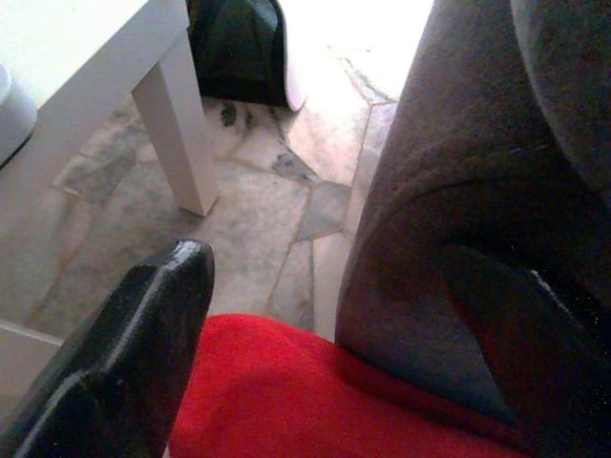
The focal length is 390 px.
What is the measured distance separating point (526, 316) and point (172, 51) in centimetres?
37.4

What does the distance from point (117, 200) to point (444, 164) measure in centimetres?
66.8

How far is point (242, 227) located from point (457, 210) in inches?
22.72

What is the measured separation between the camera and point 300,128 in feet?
2.463

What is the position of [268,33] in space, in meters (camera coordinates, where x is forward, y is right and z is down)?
(0.635, -0.069, -0.324)

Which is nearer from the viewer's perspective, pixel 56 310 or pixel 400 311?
pixel 400 311

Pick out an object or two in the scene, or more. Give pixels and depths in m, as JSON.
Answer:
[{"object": "white side table", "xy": [91, 67], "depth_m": 0.259}]

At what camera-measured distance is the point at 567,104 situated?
6.3cm

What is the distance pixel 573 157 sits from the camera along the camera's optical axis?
0.221ft

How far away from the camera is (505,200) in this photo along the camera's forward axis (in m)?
0.085

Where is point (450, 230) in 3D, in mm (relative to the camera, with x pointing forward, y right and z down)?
(100, 36, 0)

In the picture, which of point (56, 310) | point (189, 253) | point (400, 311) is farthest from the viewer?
point (56, 310)

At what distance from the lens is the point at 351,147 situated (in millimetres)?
743

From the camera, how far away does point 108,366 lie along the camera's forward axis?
5.5cm

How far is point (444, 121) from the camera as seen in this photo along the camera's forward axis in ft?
0.324

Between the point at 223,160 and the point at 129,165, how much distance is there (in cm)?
16.7

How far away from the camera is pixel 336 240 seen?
66.2 cm

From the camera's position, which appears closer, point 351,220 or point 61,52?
point 61,52
